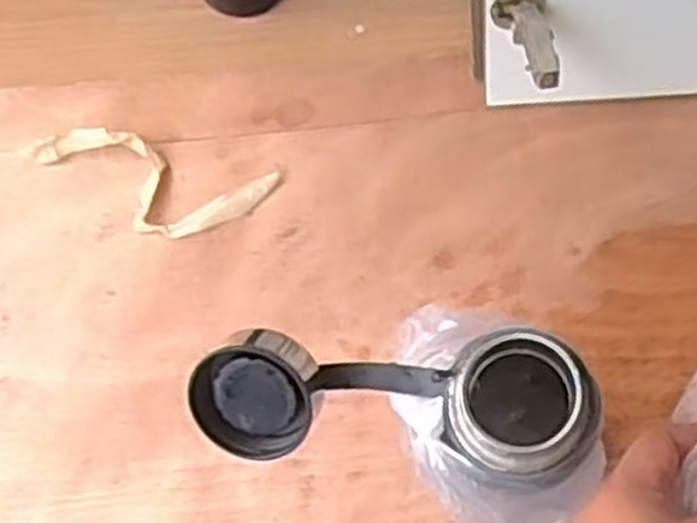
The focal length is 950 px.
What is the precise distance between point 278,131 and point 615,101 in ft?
0.894

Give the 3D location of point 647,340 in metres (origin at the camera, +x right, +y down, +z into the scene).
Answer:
(0.223, 0.059, 0.688)

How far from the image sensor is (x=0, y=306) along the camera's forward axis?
754mm

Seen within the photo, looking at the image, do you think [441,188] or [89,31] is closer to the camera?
[441,188]

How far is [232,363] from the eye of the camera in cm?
50.2

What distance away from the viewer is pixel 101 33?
32.89 inches

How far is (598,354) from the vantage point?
26.84 inches

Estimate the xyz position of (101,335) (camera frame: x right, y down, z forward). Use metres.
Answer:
(-0.181, 0.056, 0.739)

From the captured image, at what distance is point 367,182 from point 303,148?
5.9 centimetres

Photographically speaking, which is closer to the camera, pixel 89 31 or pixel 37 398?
pixel 37 398

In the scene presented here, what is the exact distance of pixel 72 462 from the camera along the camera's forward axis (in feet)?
2.355

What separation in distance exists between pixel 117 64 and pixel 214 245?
18.4 cm

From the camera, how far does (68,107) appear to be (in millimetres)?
806

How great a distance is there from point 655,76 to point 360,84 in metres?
0.239

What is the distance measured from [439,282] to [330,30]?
0.242 m

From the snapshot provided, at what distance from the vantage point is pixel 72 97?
2.665 ft

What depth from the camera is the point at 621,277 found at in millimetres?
707

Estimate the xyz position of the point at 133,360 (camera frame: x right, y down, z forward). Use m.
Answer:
(-0.157, 0.075, 0.733)

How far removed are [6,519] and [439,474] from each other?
14.78 inches

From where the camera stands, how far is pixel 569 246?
0.720 m
